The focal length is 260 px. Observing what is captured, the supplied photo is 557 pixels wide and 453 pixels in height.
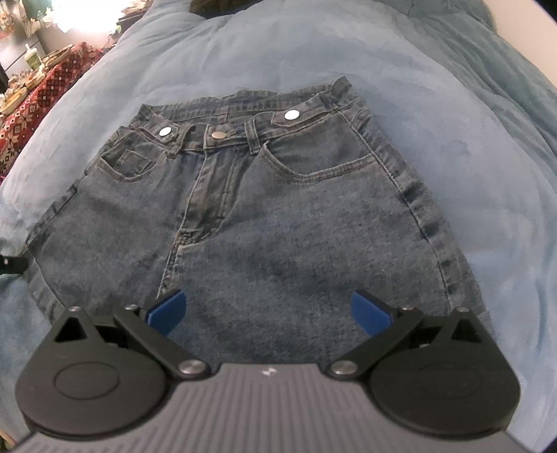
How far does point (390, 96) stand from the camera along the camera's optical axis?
0.889ft

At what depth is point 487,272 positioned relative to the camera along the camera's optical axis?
0.17 m

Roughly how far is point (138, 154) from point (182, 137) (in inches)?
2.71

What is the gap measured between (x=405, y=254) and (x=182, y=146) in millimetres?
276

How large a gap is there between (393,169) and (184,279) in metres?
0.22

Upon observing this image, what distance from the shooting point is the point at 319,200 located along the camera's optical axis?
0.741 ft

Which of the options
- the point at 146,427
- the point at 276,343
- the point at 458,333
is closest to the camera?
the point at 146,427

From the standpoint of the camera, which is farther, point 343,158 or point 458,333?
point 343,158

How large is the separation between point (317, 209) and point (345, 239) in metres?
0.04

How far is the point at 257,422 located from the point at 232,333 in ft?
0.50

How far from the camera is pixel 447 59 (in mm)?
504

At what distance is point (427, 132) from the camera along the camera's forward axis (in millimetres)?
241

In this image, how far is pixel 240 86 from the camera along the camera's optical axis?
0.34 metres

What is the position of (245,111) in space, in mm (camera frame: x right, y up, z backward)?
(-30, 154, -310)

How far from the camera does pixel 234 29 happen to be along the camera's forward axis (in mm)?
474

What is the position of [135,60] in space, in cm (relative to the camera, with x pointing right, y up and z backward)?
(-32.1, 41.0, -45.9)

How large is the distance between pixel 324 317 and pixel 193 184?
0.19 m

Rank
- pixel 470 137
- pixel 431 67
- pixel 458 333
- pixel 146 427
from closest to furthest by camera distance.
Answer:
pixel 146 427
pixel 458 333
pixel 470 137
pixel 431 67

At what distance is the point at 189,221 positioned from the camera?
9.48 inches

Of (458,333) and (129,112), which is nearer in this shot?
(458,333)

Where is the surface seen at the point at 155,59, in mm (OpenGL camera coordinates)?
(-258, 391, -453)

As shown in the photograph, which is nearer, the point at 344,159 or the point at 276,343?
the point at 276,343

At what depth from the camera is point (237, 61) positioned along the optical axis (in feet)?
1.25
